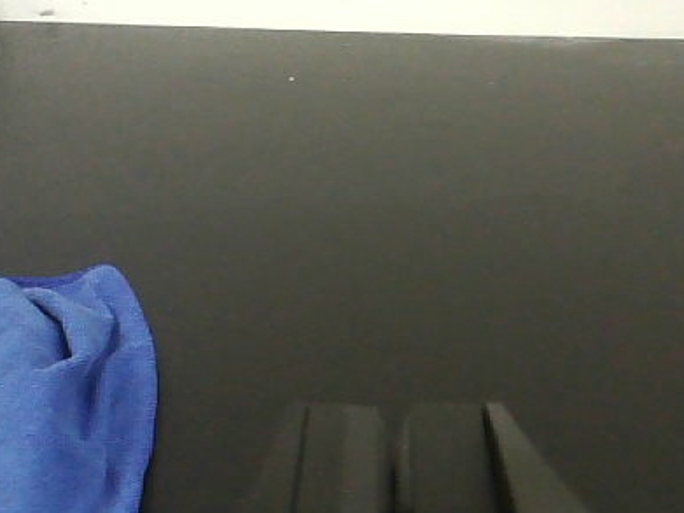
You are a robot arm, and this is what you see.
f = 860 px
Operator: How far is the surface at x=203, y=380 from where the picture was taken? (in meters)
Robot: ~0.372 m.
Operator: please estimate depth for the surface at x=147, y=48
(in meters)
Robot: ~0.738 m.
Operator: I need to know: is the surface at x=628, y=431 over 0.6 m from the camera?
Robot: No.
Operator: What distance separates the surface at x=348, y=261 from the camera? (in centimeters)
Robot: ~45.6 cm.
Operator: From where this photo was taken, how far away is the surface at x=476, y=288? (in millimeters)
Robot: ~437 mm.
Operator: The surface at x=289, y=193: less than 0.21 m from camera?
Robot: No.
